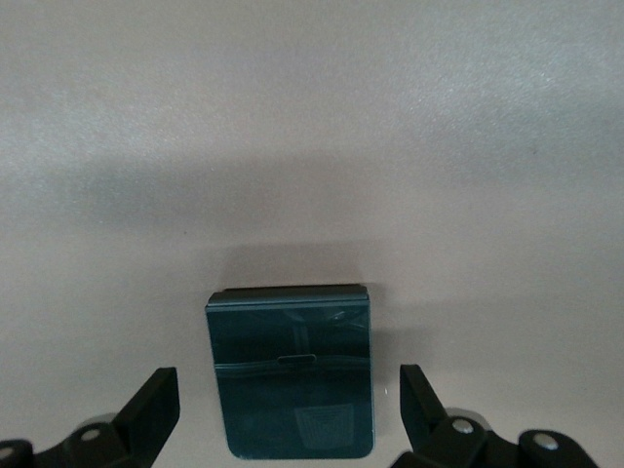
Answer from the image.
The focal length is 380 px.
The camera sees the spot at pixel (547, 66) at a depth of 0.145 m.
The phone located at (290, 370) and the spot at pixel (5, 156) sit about 0.159 m from each other.
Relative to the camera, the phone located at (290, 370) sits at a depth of 0.166 m.
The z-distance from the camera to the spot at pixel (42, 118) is 0.162 m.
